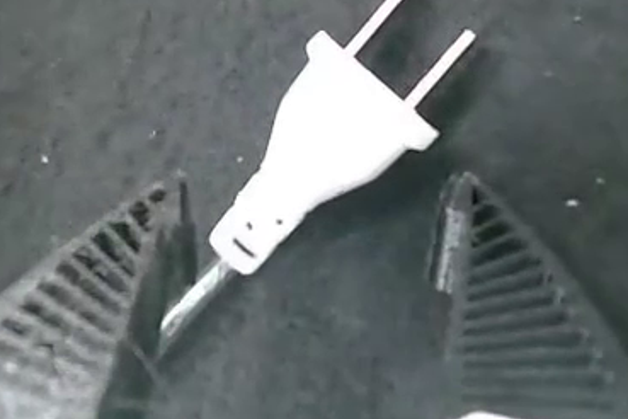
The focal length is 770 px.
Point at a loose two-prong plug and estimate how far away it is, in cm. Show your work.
Location: (337, 128)
Endpoints: (298, 77), (372, 181)
Size in the image = sqrt((372 - 298)^2 + (181 - 77)^2) = 128 px
True size: about 2.0 cm
Distance from the camera = focal length * true size / size in the image = 770 * 2.0 / 128 = 12.0 cm
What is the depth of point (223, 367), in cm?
13.8
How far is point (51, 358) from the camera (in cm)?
9.0
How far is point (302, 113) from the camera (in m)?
0.122
